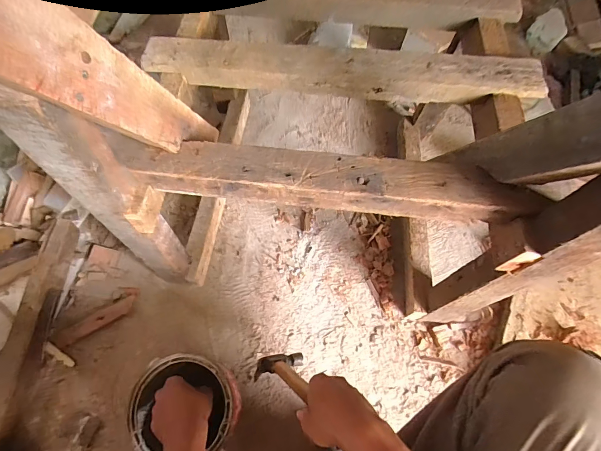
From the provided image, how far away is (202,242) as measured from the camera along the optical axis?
703mm

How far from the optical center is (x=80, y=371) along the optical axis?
640 mm

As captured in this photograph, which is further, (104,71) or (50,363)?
(50,363)

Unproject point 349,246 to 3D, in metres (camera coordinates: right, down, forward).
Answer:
(0.104, 0.047, 0.785)

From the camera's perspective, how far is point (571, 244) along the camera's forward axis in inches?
14.44

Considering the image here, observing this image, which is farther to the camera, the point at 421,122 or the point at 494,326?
the point at 421,122

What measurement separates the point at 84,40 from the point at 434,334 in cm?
72.0

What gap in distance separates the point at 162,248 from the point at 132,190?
0.469 feet

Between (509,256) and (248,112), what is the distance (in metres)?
0.714

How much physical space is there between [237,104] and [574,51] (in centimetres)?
94.1

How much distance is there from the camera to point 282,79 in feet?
1.695

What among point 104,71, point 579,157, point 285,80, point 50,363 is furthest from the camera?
point 50,363

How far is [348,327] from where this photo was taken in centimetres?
71.2

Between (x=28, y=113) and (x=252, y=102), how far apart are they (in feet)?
2.427

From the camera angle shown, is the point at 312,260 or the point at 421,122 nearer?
the point at 312,260

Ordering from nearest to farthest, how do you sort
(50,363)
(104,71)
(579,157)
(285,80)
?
1. (104,71)
2. (579,157)
3. (285,80)
4. (50,363)

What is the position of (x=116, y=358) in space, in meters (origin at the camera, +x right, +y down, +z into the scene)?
(-0.353, 0.255, 0.643)

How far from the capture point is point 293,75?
50.7 centimetres

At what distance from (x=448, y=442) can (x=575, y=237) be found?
0.244m

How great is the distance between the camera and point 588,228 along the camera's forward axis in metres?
0.344

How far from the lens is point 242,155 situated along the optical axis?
1.402 feet

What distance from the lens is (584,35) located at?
3.628ft

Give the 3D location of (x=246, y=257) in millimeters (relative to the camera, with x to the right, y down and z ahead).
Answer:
(-119, 70, 755)
